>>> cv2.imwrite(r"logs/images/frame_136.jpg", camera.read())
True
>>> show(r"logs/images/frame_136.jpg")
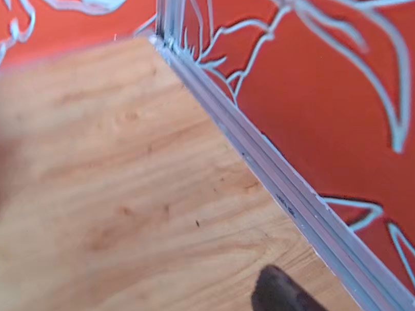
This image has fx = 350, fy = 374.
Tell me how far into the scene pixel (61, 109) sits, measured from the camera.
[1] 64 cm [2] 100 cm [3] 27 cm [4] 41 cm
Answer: 4
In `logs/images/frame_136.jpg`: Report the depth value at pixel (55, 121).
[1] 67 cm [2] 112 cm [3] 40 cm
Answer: 3
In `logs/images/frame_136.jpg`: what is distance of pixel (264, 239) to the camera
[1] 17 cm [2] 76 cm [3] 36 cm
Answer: 3
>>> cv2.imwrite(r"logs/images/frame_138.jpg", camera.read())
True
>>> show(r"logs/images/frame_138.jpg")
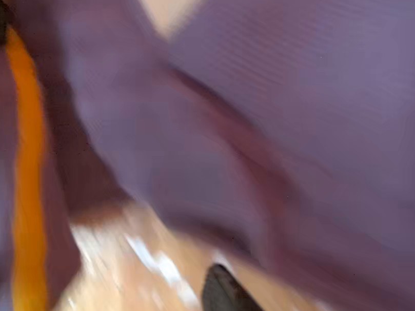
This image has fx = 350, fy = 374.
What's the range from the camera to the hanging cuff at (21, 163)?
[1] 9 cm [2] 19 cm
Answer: 1
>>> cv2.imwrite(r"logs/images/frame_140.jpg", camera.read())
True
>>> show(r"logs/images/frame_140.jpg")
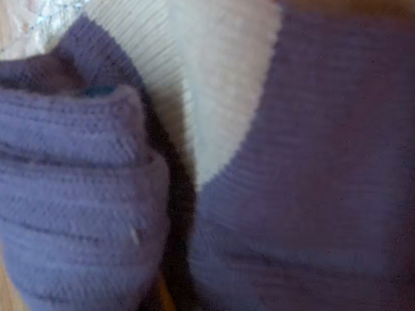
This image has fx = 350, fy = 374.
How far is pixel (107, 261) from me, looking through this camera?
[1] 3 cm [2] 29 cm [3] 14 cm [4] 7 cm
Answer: 4
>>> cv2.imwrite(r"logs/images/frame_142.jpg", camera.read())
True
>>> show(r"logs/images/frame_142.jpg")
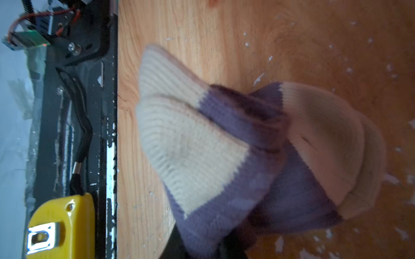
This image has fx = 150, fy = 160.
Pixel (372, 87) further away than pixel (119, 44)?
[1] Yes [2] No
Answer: 2
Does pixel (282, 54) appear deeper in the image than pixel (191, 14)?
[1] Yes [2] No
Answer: 2
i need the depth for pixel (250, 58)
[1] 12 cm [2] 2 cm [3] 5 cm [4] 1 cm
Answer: 1
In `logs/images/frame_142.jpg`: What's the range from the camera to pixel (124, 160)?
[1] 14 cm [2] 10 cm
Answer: 1
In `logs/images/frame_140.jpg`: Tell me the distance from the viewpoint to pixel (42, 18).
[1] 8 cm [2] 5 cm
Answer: 1
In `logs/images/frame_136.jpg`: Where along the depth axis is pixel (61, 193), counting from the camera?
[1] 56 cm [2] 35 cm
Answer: 2
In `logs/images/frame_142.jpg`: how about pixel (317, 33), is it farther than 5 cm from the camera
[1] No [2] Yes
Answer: 2
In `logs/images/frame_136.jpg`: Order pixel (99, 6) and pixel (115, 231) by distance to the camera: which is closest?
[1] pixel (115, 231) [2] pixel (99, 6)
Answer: 1
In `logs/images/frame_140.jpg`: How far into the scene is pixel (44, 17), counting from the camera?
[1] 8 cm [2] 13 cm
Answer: 1
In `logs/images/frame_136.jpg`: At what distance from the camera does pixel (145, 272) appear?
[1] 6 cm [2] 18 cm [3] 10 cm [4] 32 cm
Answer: 4
